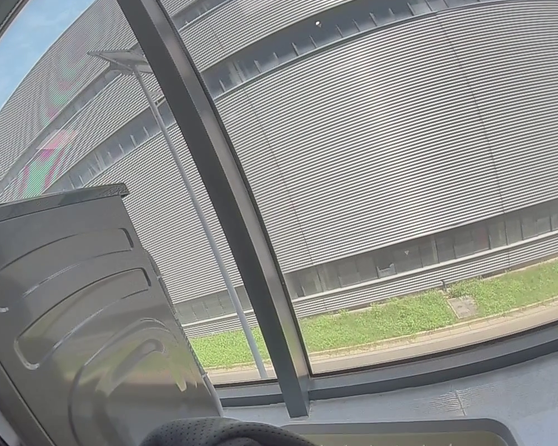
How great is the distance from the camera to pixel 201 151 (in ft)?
2.467

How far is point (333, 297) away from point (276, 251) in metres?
0.234

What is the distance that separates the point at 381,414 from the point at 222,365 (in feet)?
2.006

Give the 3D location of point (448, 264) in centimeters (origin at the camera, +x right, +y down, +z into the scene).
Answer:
(52.1, 10.0, 86.1)

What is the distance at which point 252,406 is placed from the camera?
0.934 m

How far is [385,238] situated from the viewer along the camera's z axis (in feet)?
2.873

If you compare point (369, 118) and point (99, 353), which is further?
point (369, 118)

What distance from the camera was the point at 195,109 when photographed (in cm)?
73.8

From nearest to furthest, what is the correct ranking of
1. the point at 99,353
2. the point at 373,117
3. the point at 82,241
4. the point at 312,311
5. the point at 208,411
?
1. the point at 99,353
2. the point at 82,241
3. the point at 208,411
4. the point at 373,117
5. the point at 312,311

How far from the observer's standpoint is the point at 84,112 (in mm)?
914

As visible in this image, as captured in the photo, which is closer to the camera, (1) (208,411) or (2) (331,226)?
(1) (208,411)

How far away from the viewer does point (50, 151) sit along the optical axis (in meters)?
0.969

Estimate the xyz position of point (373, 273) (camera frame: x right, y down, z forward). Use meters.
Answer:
(0.293, 0.142, 0.899)

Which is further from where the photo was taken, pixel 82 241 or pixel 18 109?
pixel 18 109

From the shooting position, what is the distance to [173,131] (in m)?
0.863

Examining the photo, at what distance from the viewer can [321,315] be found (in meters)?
0.941

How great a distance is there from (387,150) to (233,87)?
1.538ft

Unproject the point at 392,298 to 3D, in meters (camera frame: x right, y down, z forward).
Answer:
(0.366, 0.219, 0.902)

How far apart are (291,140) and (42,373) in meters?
0.822

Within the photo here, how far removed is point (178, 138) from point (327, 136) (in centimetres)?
43.7

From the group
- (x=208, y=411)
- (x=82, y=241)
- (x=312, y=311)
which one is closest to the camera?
(x=82, y=241)

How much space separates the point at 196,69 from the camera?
847 mm

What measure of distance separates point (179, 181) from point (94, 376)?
694mm
